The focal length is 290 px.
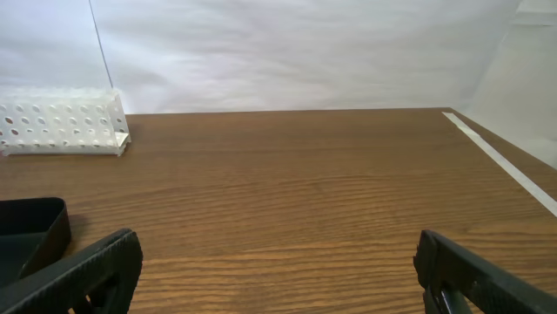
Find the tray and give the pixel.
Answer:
[35, 221]

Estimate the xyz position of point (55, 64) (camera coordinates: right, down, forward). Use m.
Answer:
(-0.412, -0.176, 0.519)

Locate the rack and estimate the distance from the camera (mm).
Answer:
(60, 123), 417 mm

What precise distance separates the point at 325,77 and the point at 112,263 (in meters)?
0.597

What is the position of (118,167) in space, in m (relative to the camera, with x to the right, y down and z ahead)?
(-0.245, 0.010, 0.433)

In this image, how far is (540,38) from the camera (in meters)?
0.645

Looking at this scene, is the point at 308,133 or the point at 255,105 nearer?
the point at 308,133

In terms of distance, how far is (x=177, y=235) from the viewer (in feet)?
1.065

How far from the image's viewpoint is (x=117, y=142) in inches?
17.52

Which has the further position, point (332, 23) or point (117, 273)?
point (332, 23)

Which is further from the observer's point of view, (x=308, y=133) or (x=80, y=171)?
(x=308, y=133)

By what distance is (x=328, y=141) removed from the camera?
0.533 meters

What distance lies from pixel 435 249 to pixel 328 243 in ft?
0.832

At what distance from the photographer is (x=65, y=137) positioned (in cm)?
43.0

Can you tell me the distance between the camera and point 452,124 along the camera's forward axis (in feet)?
2.082

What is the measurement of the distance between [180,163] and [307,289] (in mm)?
278

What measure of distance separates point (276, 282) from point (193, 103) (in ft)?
1.440

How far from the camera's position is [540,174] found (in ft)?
1.557

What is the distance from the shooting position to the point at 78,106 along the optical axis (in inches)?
16.01
